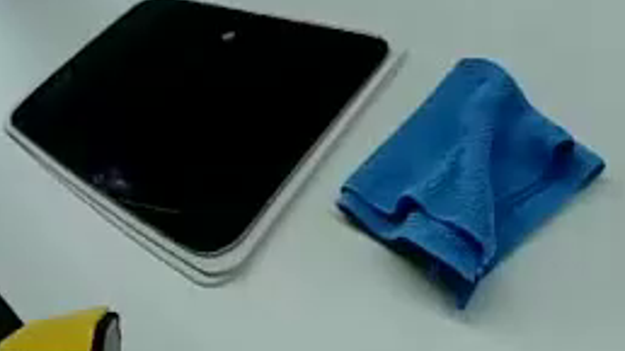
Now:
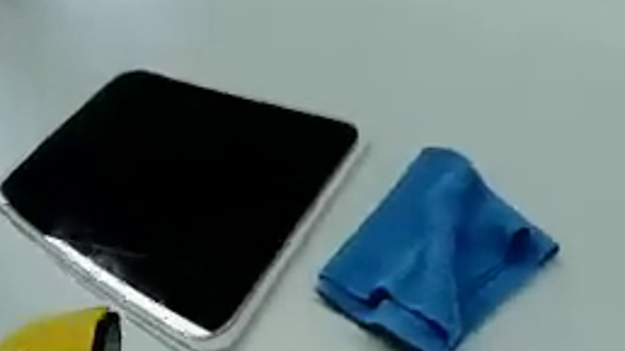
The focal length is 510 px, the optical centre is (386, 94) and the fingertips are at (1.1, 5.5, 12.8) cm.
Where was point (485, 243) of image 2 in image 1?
[523, 157]
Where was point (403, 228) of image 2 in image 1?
[435, 137]
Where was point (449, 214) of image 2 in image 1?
[486, 119]
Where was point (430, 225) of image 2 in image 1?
[465, 128]
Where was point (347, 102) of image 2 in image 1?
[378, 19]
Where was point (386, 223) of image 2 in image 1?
[417, 133]
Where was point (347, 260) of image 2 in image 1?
[373, 172]
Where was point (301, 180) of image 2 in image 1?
[327, 95]
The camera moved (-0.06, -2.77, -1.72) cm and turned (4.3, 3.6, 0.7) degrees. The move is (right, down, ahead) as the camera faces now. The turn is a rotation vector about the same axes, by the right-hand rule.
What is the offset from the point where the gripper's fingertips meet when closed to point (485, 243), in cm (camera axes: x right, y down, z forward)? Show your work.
Match in image 1: (523, 157)
Lens distortion: too large to triangulate
Depth ~ 22.8 cm
Right of the camera ~ 4.6 cm
Down from the camera ~ 6.9 cm
From the fingertips = (right, down, depth) - fingertips = (4.6, 6.9, 22.8) - (1.1, 5.5, 12.8) = (3.5, 1.4, 10.0) cm
Between the fingers? no
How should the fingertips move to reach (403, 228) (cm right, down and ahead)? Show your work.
Match in image 1: (435, 137)
Lens distortion: small
With the camera's turn undone = (435, 137) rotated by (-4.3, -3.6, -0.7) degrees = (404, 175)
Disparity in y = 175 - 228 = -53 px
Pixels from centre = 175 - 94 = 81 px
Depth = (focal length * move down - pixels from centre * move ahead) / disparity = (510 * (-2.77) - 81 * (-1.72)) / (-53) = (-1412.7 - (-139.32)) / (-53) = -1273.38 / (-53) = 24.0 cm
Right of the camera ~ 0.8 cm
Down from the camera ~ 6.5 cm
From the fingertips = (right, down, depth) - fingertips = (0.8, 6.5, 24.0) - (1.1, 5.5, 12.8) = (-0.3, 1.0, 11.2) cm
Between the fingers? no
